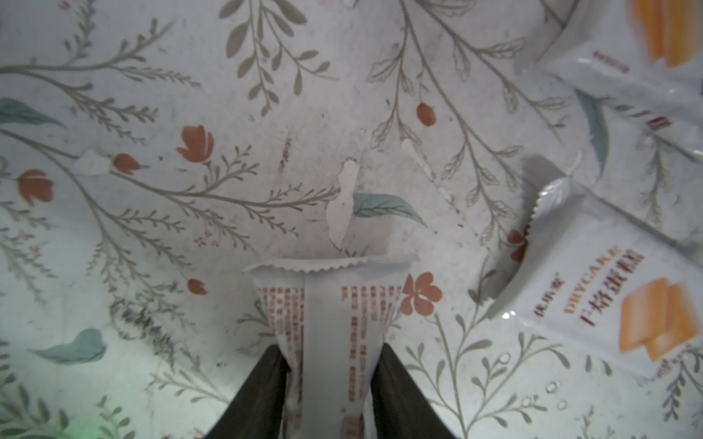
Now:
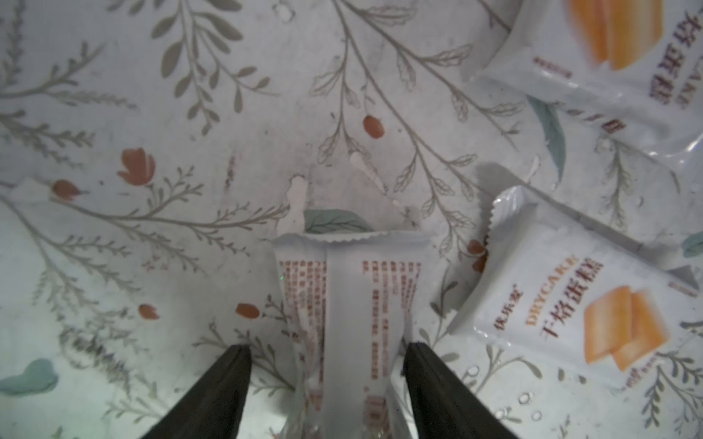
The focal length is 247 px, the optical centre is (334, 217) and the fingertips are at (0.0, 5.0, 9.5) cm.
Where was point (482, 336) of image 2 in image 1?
[520, 323]
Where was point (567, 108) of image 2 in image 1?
[616, 103]
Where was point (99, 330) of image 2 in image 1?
[148, 302]
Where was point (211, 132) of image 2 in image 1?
[270, 113]
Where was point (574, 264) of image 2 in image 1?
[616, 255]
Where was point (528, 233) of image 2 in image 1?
[574, 222]
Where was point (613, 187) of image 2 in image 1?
[652, 184]
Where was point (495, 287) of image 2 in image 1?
[537, 275]
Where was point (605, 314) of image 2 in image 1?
[642, 305]
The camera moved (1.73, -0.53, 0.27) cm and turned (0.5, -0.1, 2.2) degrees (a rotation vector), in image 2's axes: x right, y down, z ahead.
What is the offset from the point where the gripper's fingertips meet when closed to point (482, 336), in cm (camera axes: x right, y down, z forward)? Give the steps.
Same point in image 1: (520, 323)
Lens distortion: small
Corrected for the turn = (520, 323) rotated by (-0.5, 0.1, -2.2) degrees = (525, 318)
Shift in x = 525 - 482 = 43 px
Pixels from centre = 525 - 334 = 191 px
Depth = (focal length * move right - pixels from centre * move ahead) / shift = (247 * 1.73 - 191 * 0.27) / 43 = (427.31 - 51.57) / 43 = 375.74 / 43 = 8.7 cm
Right of the camera: about 5.3 cm
Down from the camera: about 4.0 cm
Offset = (right, down, depth) - fingertips = (5.3, 4.0, 8.7) - (0.0, 5.0, 9.5) = (5.3, -1.0, -0.8) cm
Between the fingers? no
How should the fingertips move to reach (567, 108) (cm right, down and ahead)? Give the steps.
Same point in image 1: (616, 103)
Lens distortion: small
Corrected for the turn = (616, 103) rotated by (-0.5, 0.1, -2.2) degrees = (611, 95)
Shift in x = 611 - 567 = 44 px
Pixels from centre = 611 - 334 = 277 px
Depth = (focal length * move right - pixels from centre * move ahead) / shift = (247 * 1.73 - 277 * 0.27) / 44 = (427.31 - 74.79) / 44 = 352.52 / 44 = 8.0 cm
Right of the camera: about 7.6 cm
Down from the camera: about -3.3 cm
Offset = (right, down, depth) - fingertips = (7.6, -3.3, 8.0) - (0.0, 5.0, 9.5) = (7.6, -8.3, -1.5) cm
Between the fingers? no
